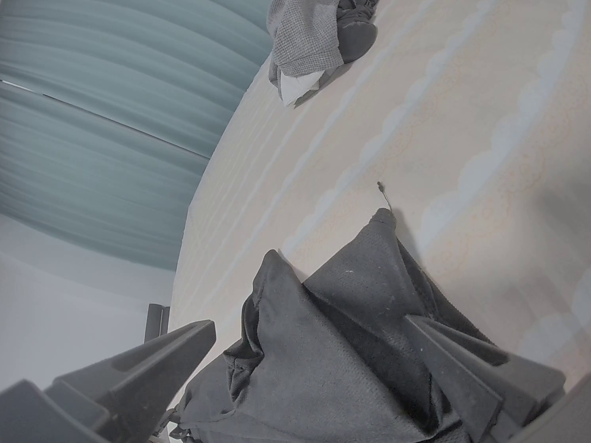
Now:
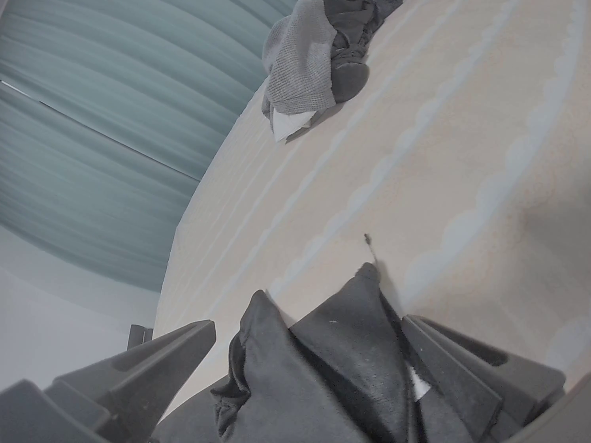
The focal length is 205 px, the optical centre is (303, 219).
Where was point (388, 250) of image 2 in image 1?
[403, 196]
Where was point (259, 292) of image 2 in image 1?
[271, 251]
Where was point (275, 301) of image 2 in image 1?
[287, 259]
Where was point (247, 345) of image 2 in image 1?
[260, 305]
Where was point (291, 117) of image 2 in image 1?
[299, 80]
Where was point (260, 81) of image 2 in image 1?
[266, 54]
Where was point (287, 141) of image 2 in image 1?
[296, 105]
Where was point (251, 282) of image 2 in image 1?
[264, 244]
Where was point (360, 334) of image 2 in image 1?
[375, 281]
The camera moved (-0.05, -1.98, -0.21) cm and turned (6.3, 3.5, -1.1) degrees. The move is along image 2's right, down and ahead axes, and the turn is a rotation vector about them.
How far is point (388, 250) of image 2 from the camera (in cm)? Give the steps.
Same point in image 1: (403, 196)
Lens distortion: too large to triangulate
Depth by eye ≈ 12.6 cm
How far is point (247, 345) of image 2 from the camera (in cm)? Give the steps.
Same point in image 1: (260, 305)
Lens distortion: too large to triangulate
Depth by eye ≈ 17.9 cm
